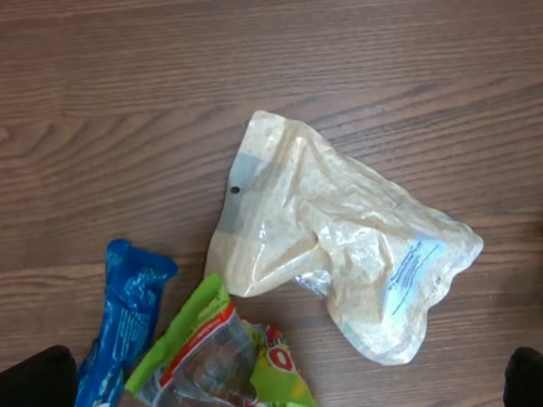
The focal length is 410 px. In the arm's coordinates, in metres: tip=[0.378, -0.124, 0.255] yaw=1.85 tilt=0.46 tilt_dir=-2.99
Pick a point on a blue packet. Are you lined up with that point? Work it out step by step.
Blue packet: at (139, 271)
Going straight down, the gripper lands at: (266, 272)
Offset right in the picture ≈ -0.100 m
Offset up in the picture ≈ 0.000 m
Picture right, in the arm's axes = (cos(yaw), sin(yaw)) = (cos(1.85), sin(1.85)) = (-0.276, 0.961)
Picture up, in the arm's axes = (-sin(yaw), cos(yaw)) = (-0.961, -0.276)
Move = offset right · picture right + offset up · picture up = -0.100 · (-0.276, 0.961) + 0.000 · (-0.961, -0.276) = (0.028, -0.096) m
New position = tip + move = (0.378, -0.124) + (0.028, -0.096) = (0.406, -0.220) m
Distance to move = √(0.028² + (-0.096)²) = 0.100 m
Lined up (within 0.02 m)? 0.100 ≥ 0.02, so no
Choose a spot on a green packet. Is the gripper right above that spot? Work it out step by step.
Green packet: at (217, 376)
Going straight down, the gripper lands at: (266, 272)
Offset right in the picture ≈ -0.036 m
Offset up in the picture ≈ -0.074 m
Picture right, in the arm's axes = (cos(yaw), sin(yaw)) = (cos(1.85), sin(1.85)) = (-0.276, 0.961)
Picture up, in the arm's axes = (-sin(yaw), cos(yaw)) = (-0.961, -0.276)
Move = offset right · picture right + offset up · picture up = -0.036 · (-0.276, 0.961) + (-0.074) · (-0.961, -0.276) = (0.081, -0.014) m
New position = tip + move = (0.378, -0.124) + (0.081, -0.014) = (0.459, -0.138) m
Distance to move = √(0.081² + (-0.014)²) = 0.082 m
Lined up (within 0.02 m)? 0.082 ≥ 0.02, so no
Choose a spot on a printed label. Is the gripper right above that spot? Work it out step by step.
Printed label: at (426, 249)
Going straight down, the gripper lands at: (266, 272)
Offset right in the picture ≈ 0.126 m
Offset up in the picture ≈ 0.017 m
Picture right, in the arm's axes = (cos(yaw), sin(yaw)) = (cos(1.85), sin(1.85)) = (-0.276, 0.961)
Picture up, in the arm's axes = (-sin(yaw), cos(yaw)) = (-0.961, -0.276)
Move = offset right · picture right + offset up · picture up = 0.126 · (-0.276, 0.961) + 0.017 · (-0.961, -0.276) = (-0.051, 0.116) m
New position = tip + move = (0.378, -0.124) + (-0.051, 0.116) = (0.327, -0.008) m
Distance to move = √((-0.051)² + 0.116²) = 0.127 m
Lined up (within 0.02 m)? 0.127 ≥ 0.02, so no
